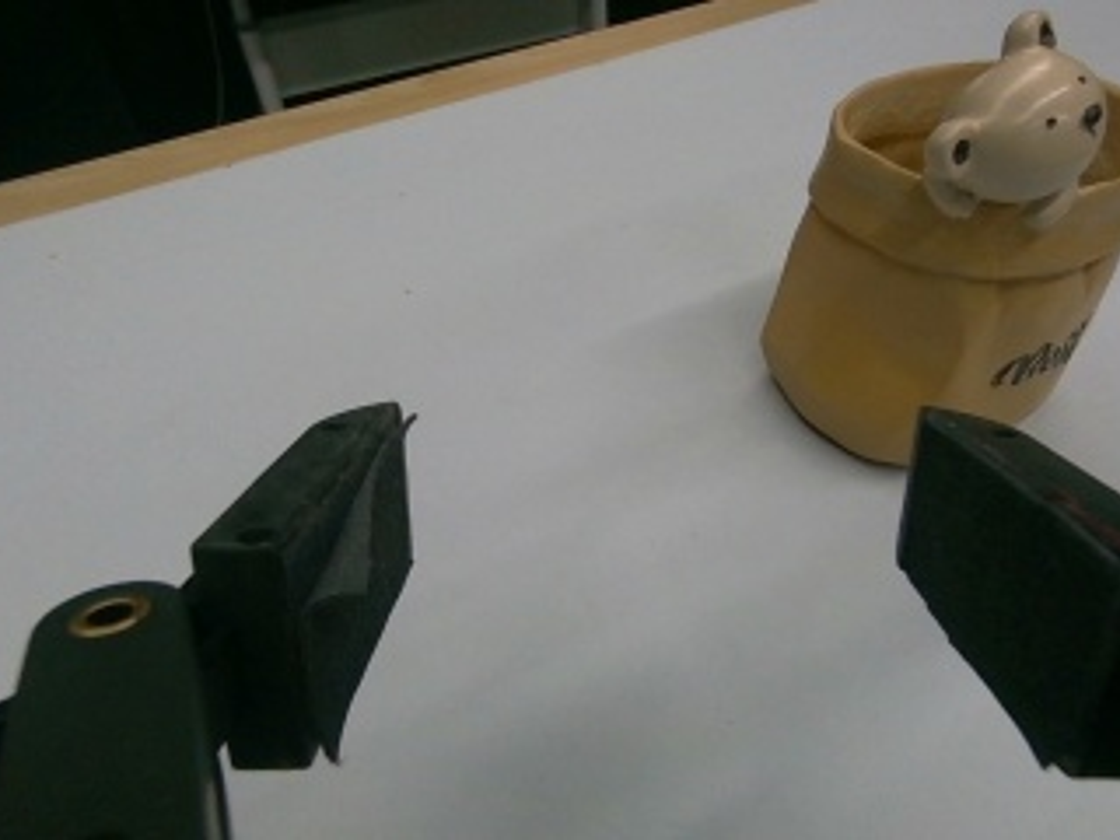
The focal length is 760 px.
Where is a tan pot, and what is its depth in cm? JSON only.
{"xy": [932, 306], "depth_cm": 16.9}
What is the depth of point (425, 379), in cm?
23.6
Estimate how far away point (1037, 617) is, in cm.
7.6
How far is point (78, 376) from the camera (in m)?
0.24
